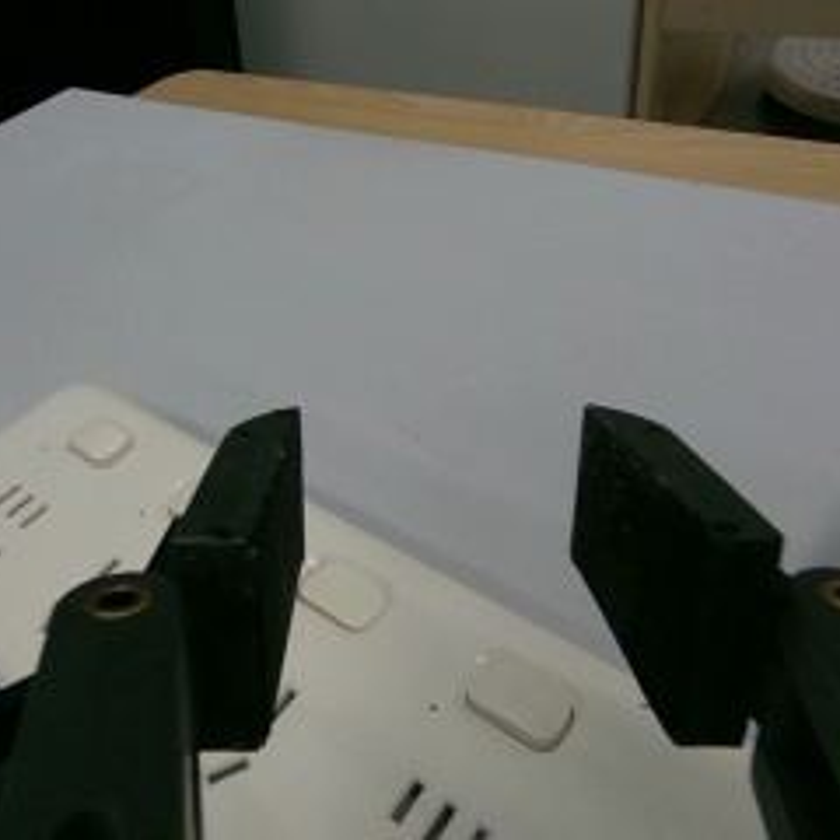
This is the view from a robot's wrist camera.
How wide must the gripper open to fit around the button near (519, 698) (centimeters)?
1.2 cm.
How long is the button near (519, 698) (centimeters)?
1.8 cm.
